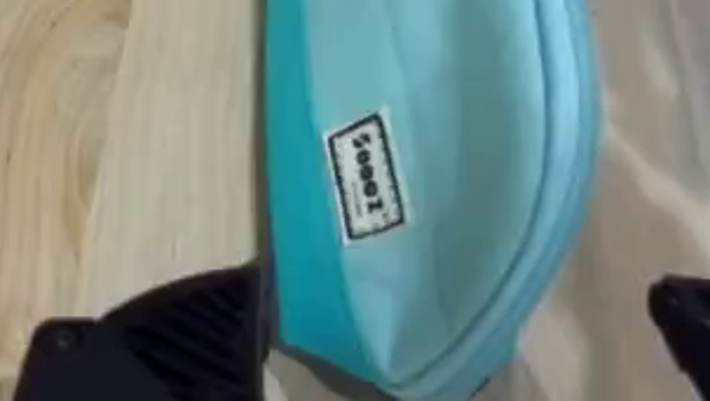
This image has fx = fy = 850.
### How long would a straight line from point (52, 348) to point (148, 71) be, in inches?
6.7 inches

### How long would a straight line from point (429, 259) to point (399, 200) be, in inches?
0.7 inches

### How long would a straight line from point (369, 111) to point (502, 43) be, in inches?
1.8 inches

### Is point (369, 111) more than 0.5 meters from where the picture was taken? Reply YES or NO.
NO

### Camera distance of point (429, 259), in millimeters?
217 millimeters

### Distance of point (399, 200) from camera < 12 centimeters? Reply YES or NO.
NO

